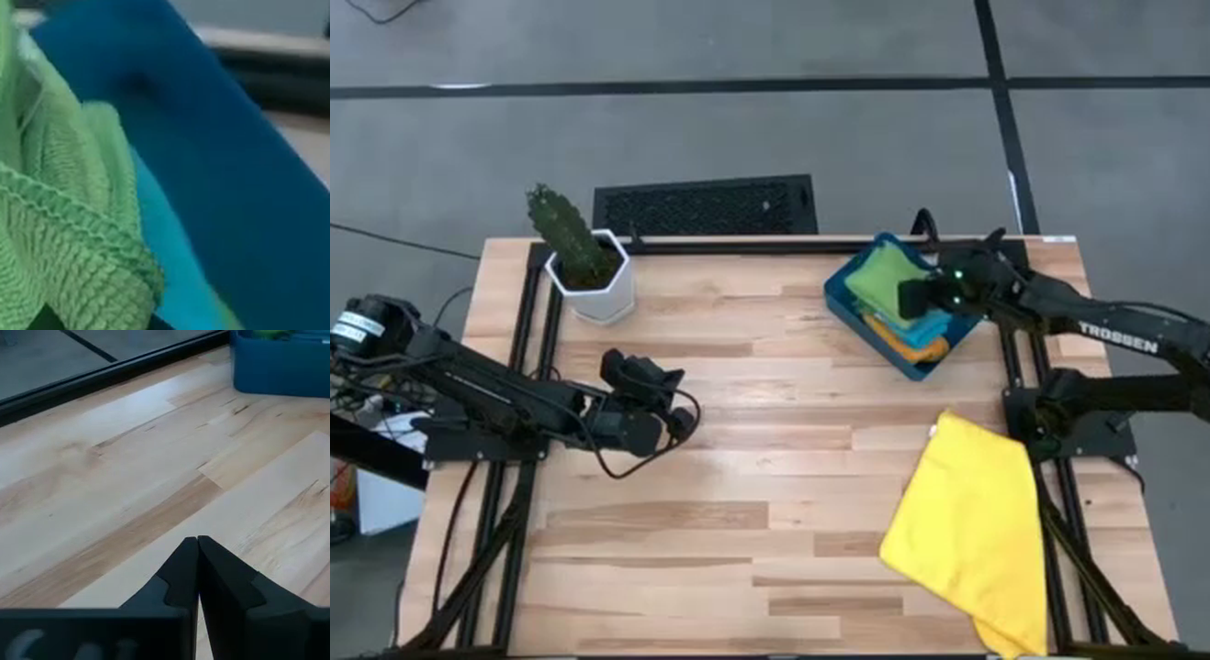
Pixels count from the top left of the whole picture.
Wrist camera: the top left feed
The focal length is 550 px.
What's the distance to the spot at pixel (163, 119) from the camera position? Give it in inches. 10.6 in
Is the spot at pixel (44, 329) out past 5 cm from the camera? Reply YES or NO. YES
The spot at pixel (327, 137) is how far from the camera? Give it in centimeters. 27.2 cm
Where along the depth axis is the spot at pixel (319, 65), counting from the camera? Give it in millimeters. 273 mm
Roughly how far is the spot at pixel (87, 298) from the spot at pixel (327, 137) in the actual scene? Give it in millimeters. 207 mm
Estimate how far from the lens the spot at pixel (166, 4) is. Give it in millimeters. 228 mm
